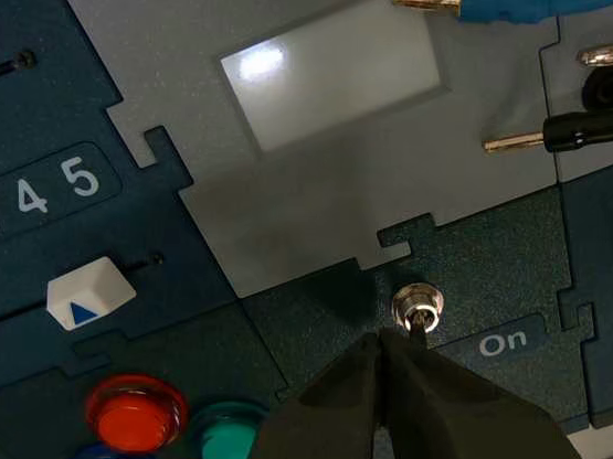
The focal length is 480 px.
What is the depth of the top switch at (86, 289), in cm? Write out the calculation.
Actual size ≈ 1.4 cm
Endpoints: (77, 269), (99, 318)
Size in pixels = √((99 - 77)² + (318 - 269)²) = 54 px
Depth = focal length · actual size / size in pixels = 480 · 1.4 / 54 = 12.4 cm
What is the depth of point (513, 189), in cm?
13.6
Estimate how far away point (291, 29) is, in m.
0.11
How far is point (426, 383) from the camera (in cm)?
9.7
